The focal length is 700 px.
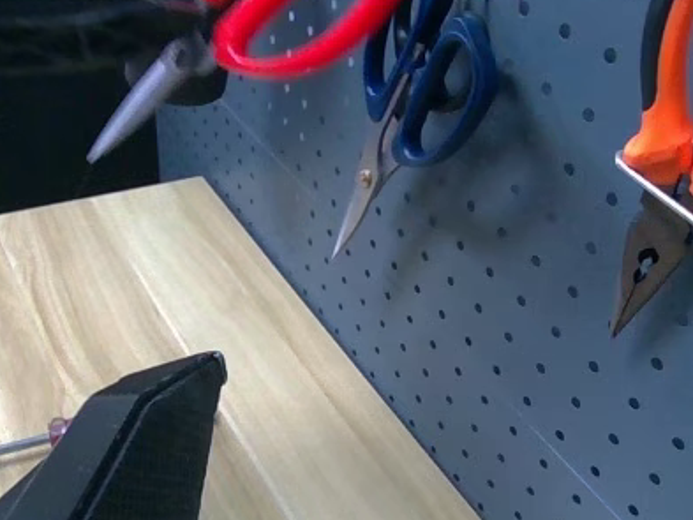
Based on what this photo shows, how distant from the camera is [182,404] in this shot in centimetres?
9.0

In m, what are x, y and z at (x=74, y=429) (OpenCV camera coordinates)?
(-0.031, 0.019, 0.079)

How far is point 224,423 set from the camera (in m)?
0.44

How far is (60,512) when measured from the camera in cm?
6.6

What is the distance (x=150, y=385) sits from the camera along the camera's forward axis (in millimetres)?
88

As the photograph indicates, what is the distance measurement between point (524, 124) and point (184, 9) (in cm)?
14.3

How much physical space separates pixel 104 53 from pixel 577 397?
234 millimetres

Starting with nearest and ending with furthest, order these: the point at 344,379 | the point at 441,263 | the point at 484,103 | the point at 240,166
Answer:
1. the point at 484,103
2. the point at 441,263
3. the point at 344,379
4. the point at 240,166

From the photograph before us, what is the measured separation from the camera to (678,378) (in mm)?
257

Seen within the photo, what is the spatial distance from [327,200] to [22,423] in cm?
23.5

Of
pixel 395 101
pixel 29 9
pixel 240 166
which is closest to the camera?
pixel 29 9

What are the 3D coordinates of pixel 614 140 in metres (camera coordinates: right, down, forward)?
(0.100, -0.045, 0.254)

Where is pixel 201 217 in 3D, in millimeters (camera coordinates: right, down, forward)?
(-125, -36, 622)

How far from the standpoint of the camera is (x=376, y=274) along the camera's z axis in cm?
43.7

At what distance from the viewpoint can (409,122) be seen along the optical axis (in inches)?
11.92

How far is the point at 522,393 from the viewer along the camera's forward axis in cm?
33.9

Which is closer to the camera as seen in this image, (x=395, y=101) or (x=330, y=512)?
(x=395, y=101)

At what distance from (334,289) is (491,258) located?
0.585 feet

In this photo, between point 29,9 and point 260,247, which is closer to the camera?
point 29,9

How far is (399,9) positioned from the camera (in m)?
0.30

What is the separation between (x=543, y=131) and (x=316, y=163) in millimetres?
212

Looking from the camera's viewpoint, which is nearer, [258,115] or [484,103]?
[484,103]

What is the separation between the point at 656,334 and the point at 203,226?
1.403 feet
